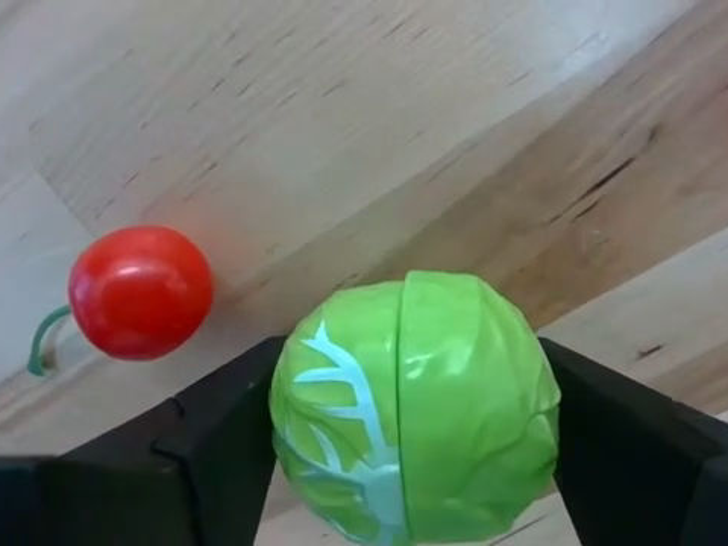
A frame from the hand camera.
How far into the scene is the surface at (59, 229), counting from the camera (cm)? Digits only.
10.3
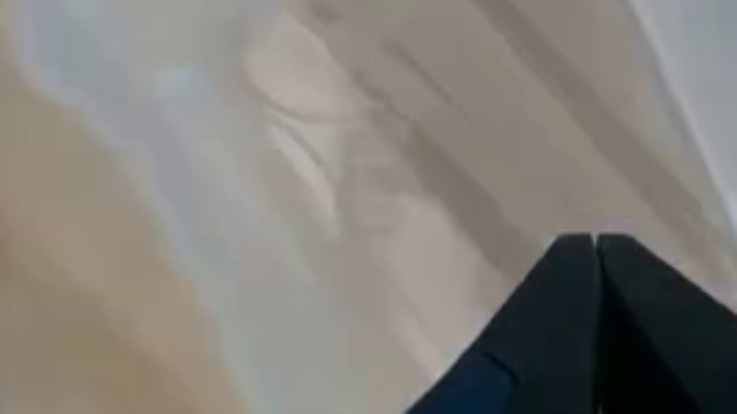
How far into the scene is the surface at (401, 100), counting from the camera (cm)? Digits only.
25.6
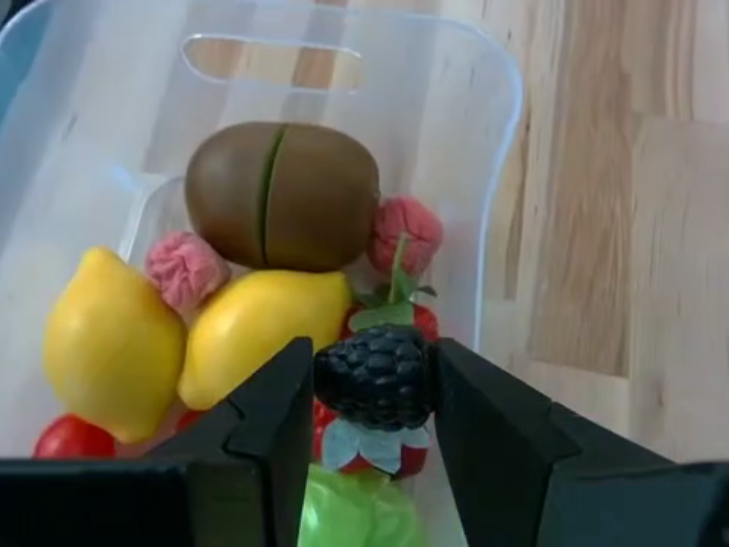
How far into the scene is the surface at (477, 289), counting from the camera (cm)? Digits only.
19.0
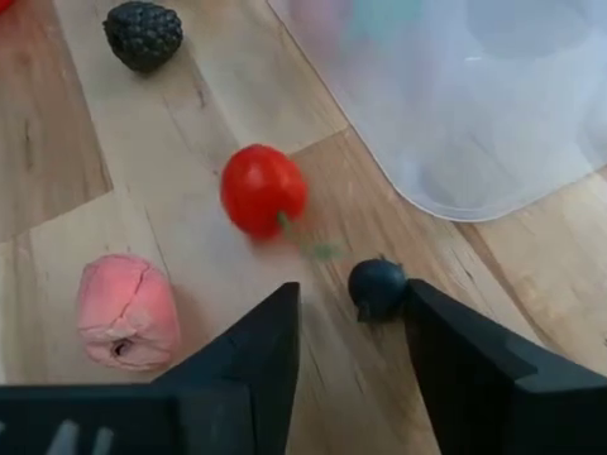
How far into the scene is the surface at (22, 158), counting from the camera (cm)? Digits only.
15.1
